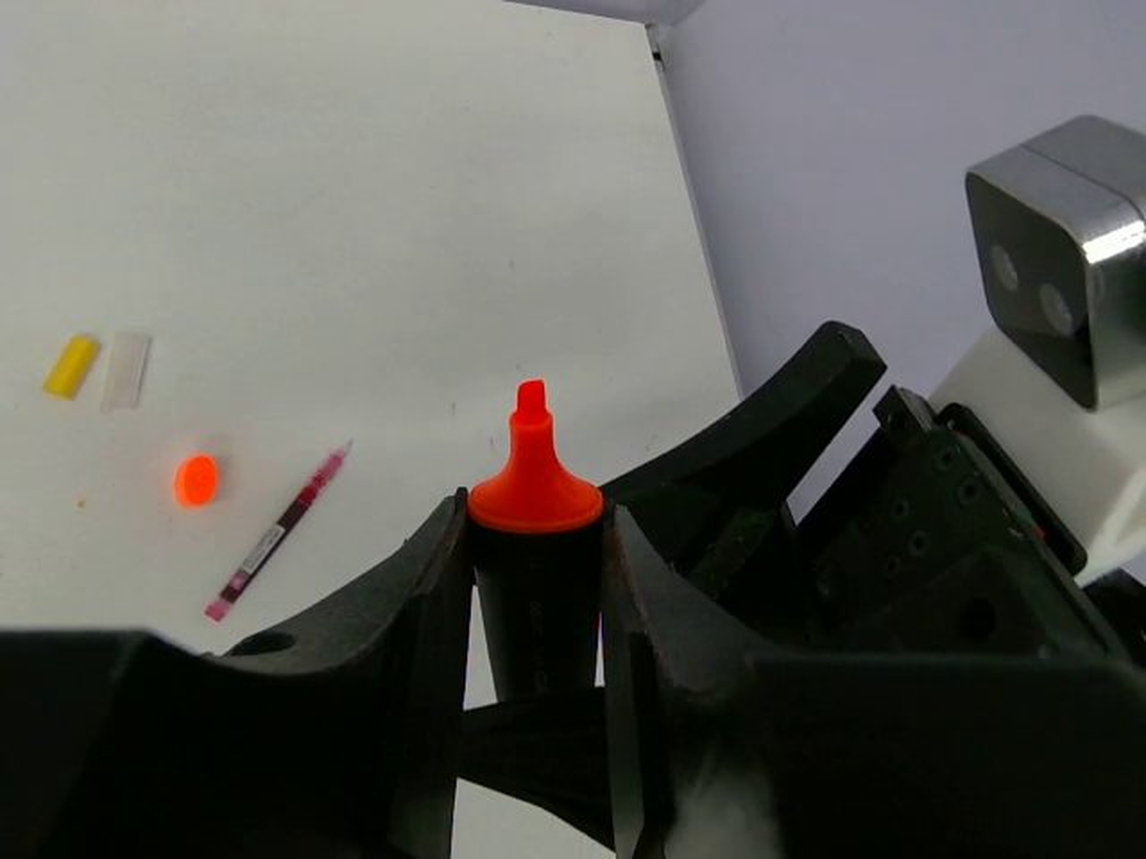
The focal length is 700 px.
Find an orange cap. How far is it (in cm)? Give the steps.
Position in the image: (197, 478)
Edges: (196, 455), (196, 505)
Apparent size = 505 − 455 = 50 px
Real size ≈ 2.5 cm
Distance from the camera = focal length × real size ÷ apparent size = 700 × 2.5 ÷ 50 = 35.0 cm
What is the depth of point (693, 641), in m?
0.079
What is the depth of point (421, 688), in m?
0.082
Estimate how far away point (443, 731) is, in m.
0.097
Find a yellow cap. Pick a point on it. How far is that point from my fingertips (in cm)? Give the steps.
Where the fingertips would meet: pixel (542, 517), depth ≈ 14.9 cm
Yellow cap: pixel (77, 357), depth ≈ 35.1 cm
Forward = object depth − fingertip depth = 35.1 − 14.9 = 20.2 cm
Right of the fingertips ≈ -24.3 cm
Down from the fingertips ≈ -5.7 cm
Distance = √(forward² + right² + down²) = √(20.2² + (-24.3)² + (-5.7)²) = 32.1 cm
